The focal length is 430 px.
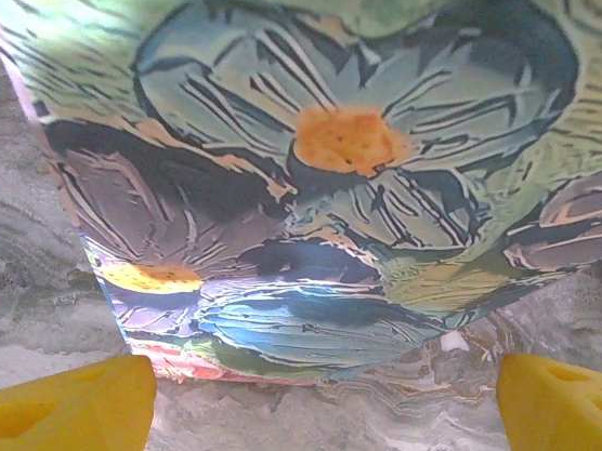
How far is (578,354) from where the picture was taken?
0.314m

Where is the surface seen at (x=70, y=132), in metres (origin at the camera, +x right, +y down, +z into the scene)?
(-0.035, -0.014, 0.066)

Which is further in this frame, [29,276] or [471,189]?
[29,276]

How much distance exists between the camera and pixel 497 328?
0.308m

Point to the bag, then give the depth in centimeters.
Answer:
(336,144), 6.9 centimeters

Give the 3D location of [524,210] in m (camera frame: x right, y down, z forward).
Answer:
(0.042, -0.003, 0.078)

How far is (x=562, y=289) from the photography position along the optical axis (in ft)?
1.115

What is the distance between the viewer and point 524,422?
3.18 inches

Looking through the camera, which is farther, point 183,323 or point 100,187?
point 183,323

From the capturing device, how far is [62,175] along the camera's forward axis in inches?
2.97

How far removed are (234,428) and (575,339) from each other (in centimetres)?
26.4

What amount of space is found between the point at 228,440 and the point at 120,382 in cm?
17.9

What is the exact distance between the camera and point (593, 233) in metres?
0.080

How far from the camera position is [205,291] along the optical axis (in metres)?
0.125

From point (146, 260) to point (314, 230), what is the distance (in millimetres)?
43

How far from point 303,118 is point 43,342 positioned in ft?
0.783

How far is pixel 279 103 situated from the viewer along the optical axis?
0.199 ft

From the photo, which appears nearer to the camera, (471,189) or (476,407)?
(471,189)
